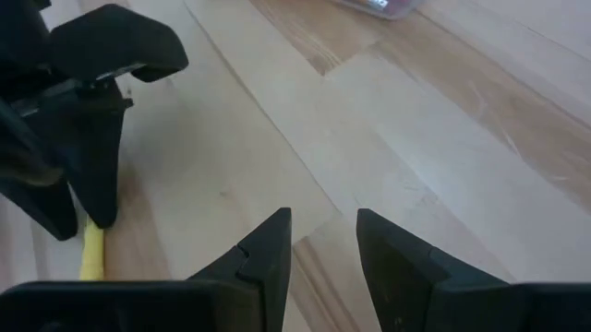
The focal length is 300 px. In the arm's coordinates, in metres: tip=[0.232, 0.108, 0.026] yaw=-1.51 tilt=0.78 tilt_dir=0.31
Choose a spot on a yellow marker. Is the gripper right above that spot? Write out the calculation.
Yellow marker: pixel (93, 252)
Going straight down, the gripper lands at: (340, 240)
Gap right in the image ~ -0.145 m
Gap up in the image ~ -0.004 m
Image right, in the arm's axes = (cos(yaw), sin(yaw)) = (cos(-1.51), sin(-1.51)) = (0.061, -0.998)
Image up, in the arm's axes = (-sin(yaw), cos(yaw)) = (0.998, 0.061)
Move = gap right * image right + gap up * image up = -0.145 * (0.061, -0.998) + (-0.004) * (0.998, 0.061) = (-0.013, 0.144) m
Target = tip + move = (0.232, 0.108) + (-0.013, 0.144) = (0.219, 0.252) m
Distance to move = sqrt((-0.013)**2 + 0.144**2) = 0.145 m
Lined up (within 0.02 m)? 0.145 >= 0.02, so no
